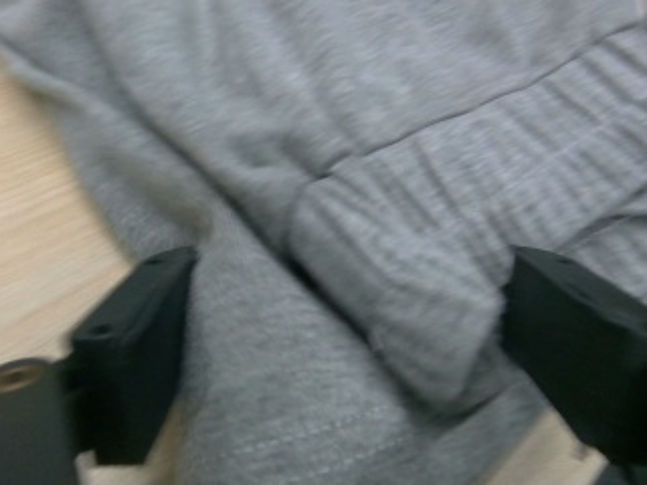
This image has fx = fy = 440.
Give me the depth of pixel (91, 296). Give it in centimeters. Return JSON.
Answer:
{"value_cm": 10.7}
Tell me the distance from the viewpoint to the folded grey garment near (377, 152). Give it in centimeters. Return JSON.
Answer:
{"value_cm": 12.2}
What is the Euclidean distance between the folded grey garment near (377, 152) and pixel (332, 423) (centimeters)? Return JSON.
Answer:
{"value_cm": 7.3}
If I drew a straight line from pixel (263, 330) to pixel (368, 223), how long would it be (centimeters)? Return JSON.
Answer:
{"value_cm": 3.4}
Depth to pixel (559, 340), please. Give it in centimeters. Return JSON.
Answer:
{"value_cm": 7.8}
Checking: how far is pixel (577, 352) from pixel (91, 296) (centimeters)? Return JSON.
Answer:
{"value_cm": 10.5}
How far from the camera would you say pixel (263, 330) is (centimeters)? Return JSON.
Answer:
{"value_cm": 8.7}
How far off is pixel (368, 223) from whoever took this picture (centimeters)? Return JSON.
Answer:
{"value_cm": 10.0}
